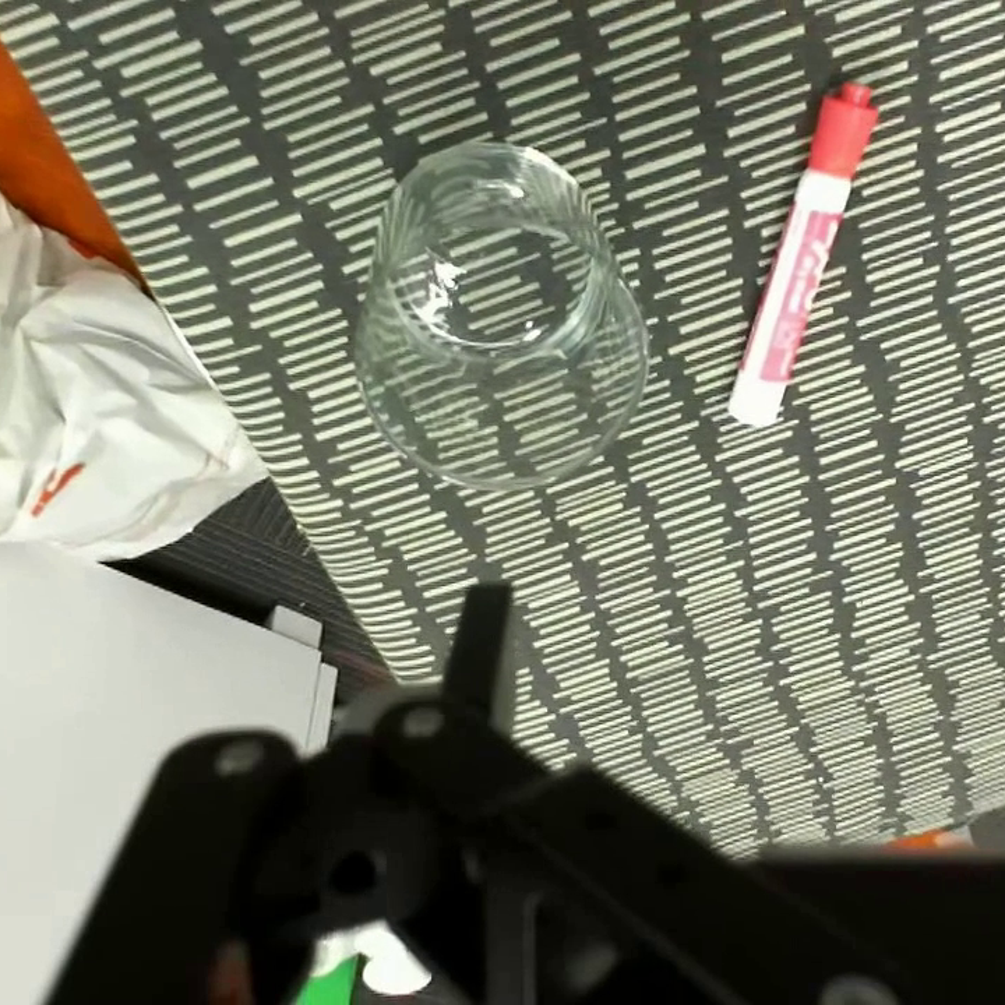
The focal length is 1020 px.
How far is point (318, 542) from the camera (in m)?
0.411
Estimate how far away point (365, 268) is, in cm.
35.0
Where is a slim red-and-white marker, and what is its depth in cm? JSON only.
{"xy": [804, 258], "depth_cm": 35.0}
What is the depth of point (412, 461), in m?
0.391
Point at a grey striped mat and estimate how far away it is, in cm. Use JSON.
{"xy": [881, 503], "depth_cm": 43.2}
